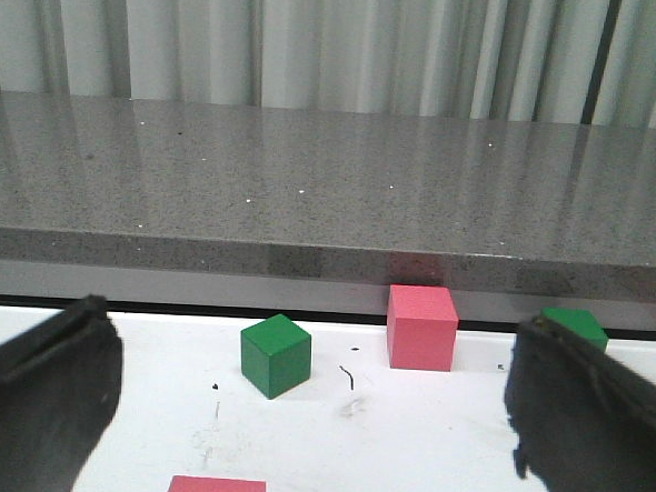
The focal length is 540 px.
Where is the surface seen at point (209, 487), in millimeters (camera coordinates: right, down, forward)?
(-72, 147, 343)

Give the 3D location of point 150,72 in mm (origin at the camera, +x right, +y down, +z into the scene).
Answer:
(-361, -354, 1102)

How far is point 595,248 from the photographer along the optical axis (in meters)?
0.597

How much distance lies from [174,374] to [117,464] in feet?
0.341

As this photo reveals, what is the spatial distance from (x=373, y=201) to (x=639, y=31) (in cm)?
76.9

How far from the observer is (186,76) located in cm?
112.9

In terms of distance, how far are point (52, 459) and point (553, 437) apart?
0.075 meters

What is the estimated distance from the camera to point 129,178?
712mm

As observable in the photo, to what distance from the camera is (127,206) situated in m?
0.632

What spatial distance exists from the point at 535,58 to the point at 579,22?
0.100 meters

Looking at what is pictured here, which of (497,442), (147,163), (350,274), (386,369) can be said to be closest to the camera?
(497,442)

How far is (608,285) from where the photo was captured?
0.576 metres

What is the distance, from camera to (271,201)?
2.188 feet

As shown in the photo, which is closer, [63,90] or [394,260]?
[394,260]

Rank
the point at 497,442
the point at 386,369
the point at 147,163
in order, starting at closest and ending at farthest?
the point at 497,442
the point at 386,369
the point at 147,163

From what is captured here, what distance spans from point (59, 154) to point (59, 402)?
31.34 inches

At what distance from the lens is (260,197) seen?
0.676 meters

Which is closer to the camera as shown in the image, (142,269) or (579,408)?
(579,408)

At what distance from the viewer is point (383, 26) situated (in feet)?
3.503

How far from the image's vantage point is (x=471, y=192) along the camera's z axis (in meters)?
0.733

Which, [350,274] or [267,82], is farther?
[267,82]

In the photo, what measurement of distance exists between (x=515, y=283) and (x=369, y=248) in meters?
0.159

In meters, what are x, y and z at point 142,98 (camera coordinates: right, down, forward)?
(-0.386, -0.309, 1.131)
